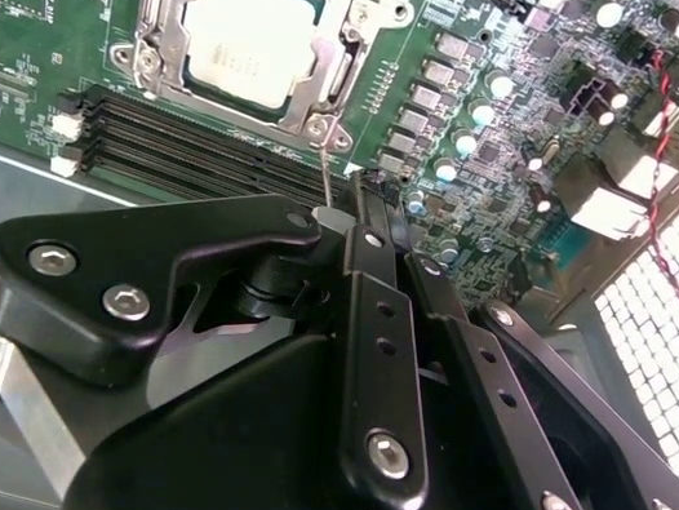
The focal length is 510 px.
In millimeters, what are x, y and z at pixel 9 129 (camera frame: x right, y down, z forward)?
(-148, -56, 222)

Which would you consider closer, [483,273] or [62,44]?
[62,44]

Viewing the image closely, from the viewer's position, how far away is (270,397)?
0.242 feet

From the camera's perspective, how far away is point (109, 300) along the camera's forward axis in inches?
2.77

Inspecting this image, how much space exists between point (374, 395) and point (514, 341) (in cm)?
5.1

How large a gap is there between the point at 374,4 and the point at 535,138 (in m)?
0.084

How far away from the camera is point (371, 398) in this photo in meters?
0.071

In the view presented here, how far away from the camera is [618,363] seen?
0.188m

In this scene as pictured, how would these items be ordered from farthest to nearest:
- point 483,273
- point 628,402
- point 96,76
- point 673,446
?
point 483,273, point 96,76, point 628,402, point 673,446

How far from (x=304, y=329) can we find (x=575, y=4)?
0.152 m

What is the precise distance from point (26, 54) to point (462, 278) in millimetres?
217

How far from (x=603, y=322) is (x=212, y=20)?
188 millimetres

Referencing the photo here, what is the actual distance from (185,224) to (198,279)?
10 mm

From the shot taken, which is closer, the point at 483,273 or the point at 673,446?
the point at 673,446

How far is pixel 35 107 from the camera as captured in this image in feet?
0.702

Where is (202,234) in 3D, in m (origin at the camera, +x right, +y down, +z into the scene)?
(-0.025, -0.004, 0.093)

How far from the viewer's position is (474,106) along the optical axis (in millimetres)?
195

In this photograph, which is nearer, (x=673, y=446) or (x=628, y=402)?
(x=673, y=446)

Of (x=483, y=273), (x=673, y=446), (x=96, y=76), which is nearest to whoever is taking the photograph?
(x=673, y=446)

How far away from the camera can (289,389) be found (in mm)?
77

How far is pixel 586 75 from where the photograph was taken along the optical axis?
182mm

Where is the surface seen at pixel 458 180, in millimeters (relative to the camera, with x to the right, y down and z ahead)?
(52, -33, 222)

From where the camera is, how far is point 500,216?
232 mm
